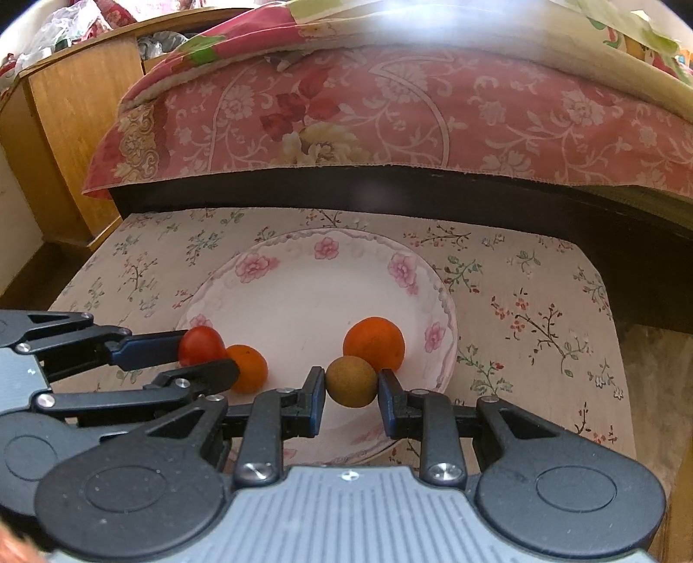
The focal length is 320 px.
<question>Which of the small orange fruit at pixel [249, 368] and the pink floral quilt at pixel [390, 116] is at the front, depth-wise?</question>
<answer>small orange fruit</answer>
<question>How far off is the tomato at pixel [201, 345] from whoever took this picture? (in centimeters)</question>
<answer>15.9</answer>
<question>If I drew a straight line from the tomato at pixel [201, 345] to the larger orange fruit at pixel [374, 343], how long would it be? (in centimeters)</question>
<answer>9.3</answer>
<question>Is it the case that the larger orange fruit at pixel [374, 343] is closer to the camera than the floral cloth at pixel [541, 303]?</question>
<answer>Yes</answer>
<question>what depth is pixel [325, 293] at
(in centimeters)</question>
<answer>23.9</answer>
